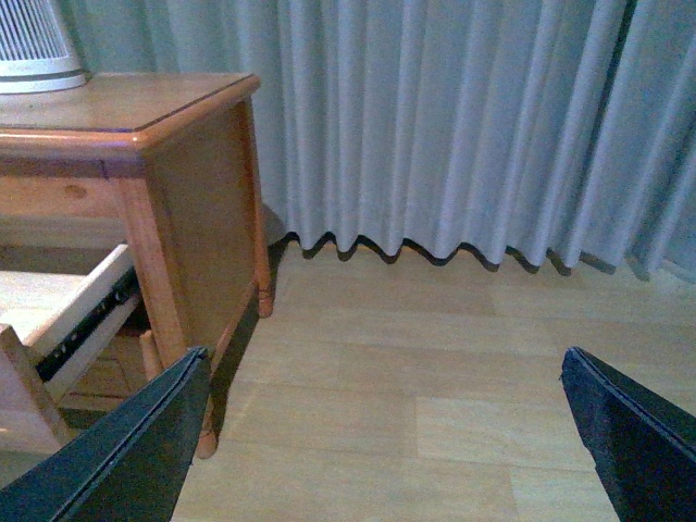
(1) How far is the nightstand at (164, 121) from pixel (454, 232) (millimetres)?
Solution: 783
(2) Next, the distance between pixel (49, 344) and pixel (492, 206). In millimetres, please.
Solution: 926
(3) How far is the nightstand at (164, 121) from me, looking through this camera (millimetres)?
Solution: 457
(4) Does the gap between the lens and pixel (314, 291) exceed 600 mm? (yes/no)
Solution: yes
